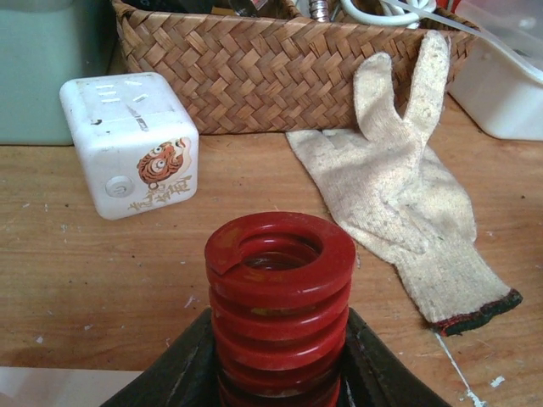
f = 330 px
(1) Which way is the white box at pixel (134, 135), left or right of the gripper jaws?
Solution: left
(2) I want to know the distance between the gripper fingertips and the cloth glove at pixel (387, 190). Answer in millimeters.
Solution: 142 mm
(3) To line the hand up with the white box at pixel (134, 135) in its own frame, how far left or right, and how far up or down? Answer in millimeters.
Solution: 69 mm left, 36 mm up
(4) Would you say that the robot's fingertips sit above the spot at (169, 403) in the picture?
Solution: yes
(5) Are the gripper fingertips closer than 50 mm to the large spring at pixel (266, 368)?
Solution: yes
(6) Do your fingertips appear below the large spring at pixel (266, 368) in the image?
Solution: no
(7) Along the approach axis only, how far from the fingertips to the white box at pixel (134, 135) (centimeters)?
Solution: 8.1 cm
